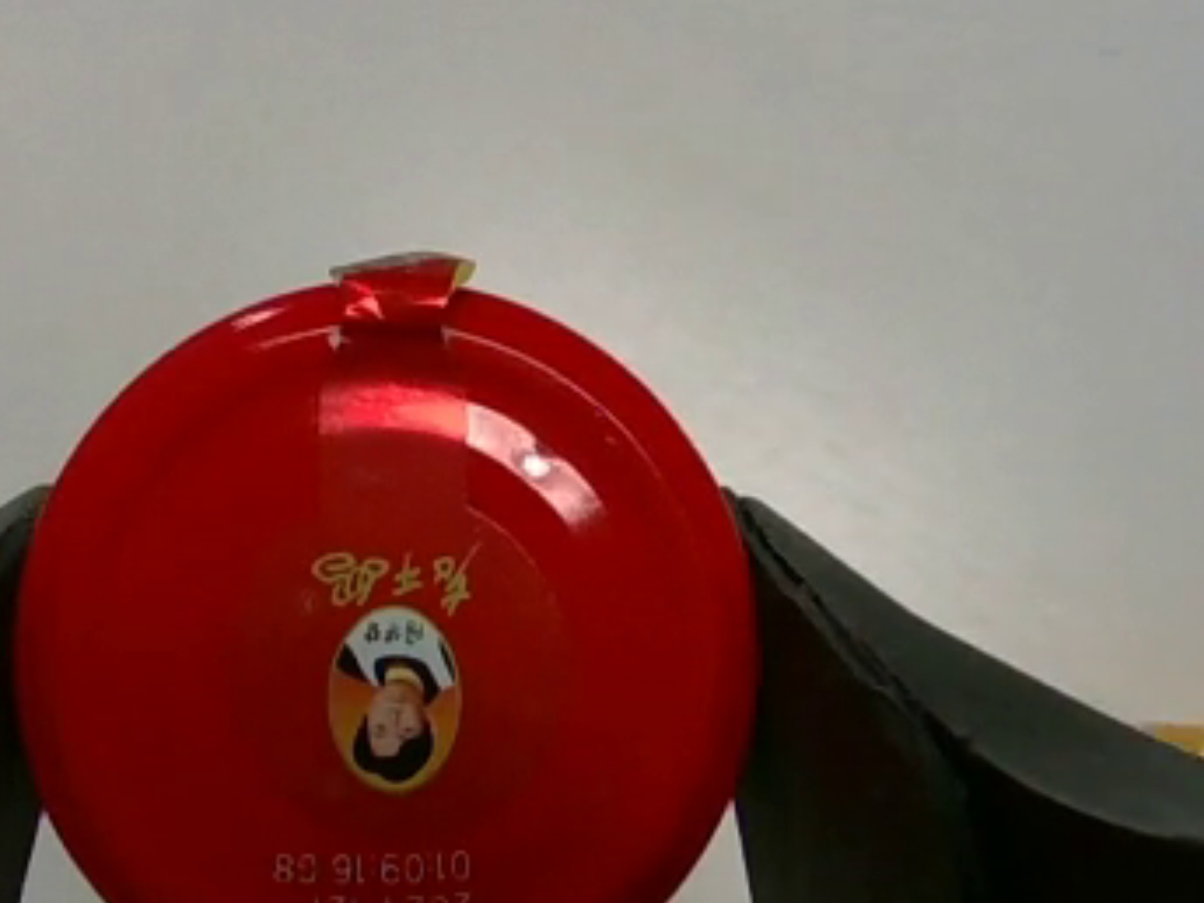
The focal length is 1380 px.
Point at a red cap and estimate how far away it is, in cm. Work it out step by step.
Location: (390, 663)
Opposite edges: (89, 878), (680, 435)
Size in the image = sqrt((680 - 89)**2 + (878 - 435)**2) = 739 px
Actual size ~ 6.1 cm
Depth = focal length * actual size / size in the image = 1380 * 6.1 / 739 = 11.4 cm
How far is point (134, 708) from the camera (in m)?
0.11
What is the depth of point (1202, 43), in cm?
41.9
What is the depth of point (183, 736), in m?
0.11
